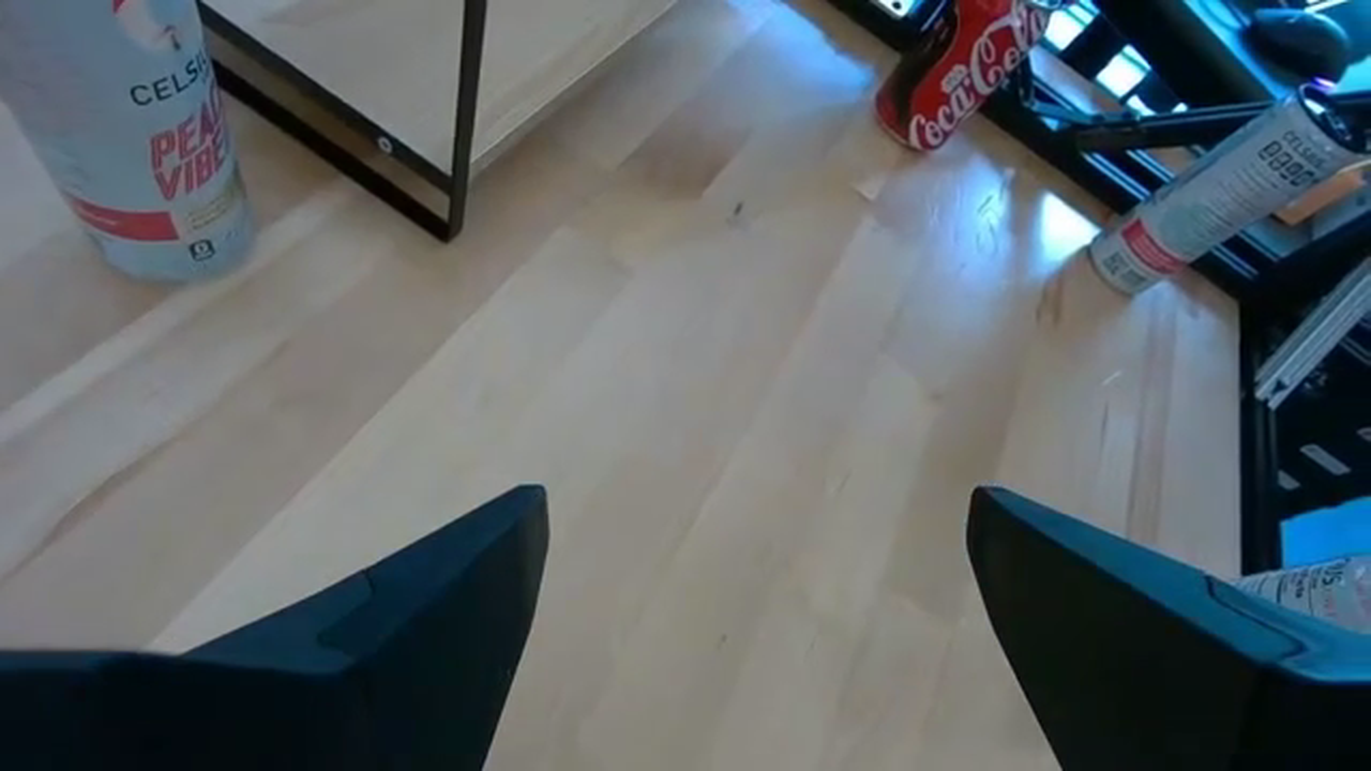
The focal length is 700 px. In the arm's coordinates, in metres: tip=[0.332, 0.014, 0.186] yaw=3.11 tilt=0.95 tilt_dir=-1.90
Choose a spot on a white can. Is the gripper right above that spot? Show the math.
White can: pixel (112, 97)
Where the gripper would land: (528, 683)
Offset right in the image ~ -0.160 m
Offset up in the image ~ 0.140 m
Image right, in the arm's axes = (cos(yaw), sin(yaw)) = (cos(3.11), sin(3.11)) = (-1.000, 0.032)
Image up, in the arm's axes = (-sin(yaw), cos(yaw)) = (-0.032, -1.000)
Move = offset right * image right + offset up * image up = -0.160 * (-1.000, 0.032) + 0.140 * (-0.032, -1.000) = (0.156, -0.145) m
Goal = tip + move = (0.332, 0.014) + (0.156, -0.145) = (0.488, -0.131) m
Length of the move = sqrt(0.156**2 + (-0.145)**2) = 0.213 m
Lined up (within 0.02 m)? 0.213 >= 0.02, so no
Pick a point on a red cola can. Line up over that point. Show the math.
Red cola can: pixel (977, 39)
Where the gripper would land: (528, 683)
Offset right in the image ~ 0.219 m
Offset up in the image ~ 0.382 m
Image right, in the arm's axes = (cos(yaw), sin(yaw)) = (cos(3.11), sin(3.11)) = (-1.000, 0.032)
Image up, in the arm's axes = (-sin(yaw), cos(yaw)) = (-0.032, -1.000)
Move = offset right * image right + offset up * image up = 0.219 * (-1.000, 0.032) + 0.382 * (-0.032, -1.000) = (-0.231, -0.375) m
Goal = tip + move = (0.332, 0.014) + (-0.231, -0.375) = (0.101, -0.361) m
Length of the move = sqrt((-0.231)**2 + (-0.375)**2) = 0.440 m
Lined up before moving (within 0.02 m)? 0.440 >= 0.02, so no
